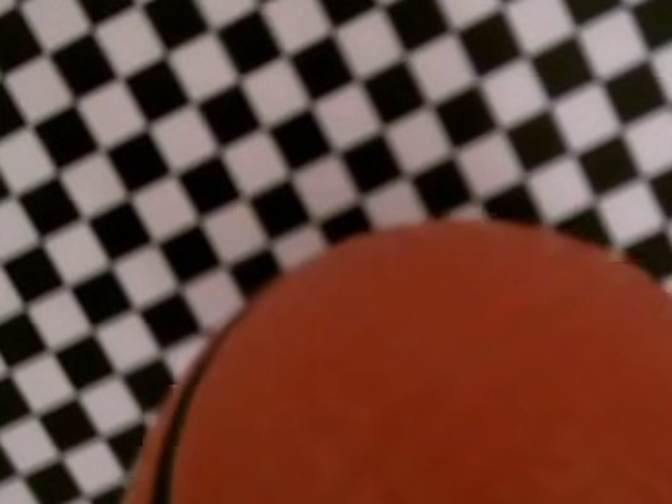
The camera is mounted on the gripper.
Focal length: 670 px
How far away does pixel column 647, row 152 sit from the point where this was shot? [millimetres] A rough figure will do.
About 72 mm.
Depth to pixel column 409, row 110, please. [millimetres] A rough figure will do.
It's roughly 74 mm from the lens.
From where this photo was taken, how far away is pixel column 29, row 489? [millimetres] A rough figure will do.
About 96 mm.
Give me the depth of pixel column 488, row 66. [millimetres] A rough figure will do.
Roughly 72 mm.
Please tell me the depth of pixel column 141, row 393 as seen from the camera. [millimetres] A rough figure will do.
Roughly 89 mm.
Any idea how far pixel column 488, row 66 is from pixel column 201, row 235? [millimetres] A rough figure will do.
Roughly 39 mm in a straight line.
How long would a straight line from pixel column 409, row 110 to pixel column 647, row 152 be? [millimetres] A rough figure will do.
My estimate is 28 mm.
